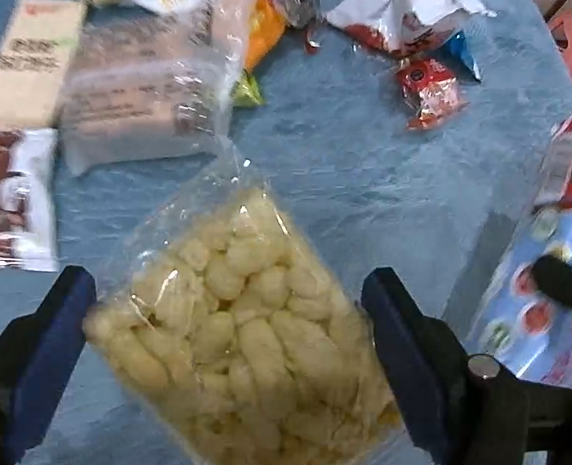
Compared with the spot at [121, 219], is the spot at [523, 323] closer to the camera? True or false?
True.
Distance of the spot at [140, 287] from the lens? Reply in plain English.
It's about 0.107 m away.
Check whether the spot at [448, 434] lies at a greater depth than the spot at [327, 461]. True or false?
False.
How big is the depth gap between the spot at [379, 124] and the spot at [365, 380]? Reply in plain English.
It's 0.175 m farther away.
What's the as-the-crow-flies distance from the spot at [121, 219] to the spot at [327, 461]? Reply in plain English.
I'd say 0.182 m.
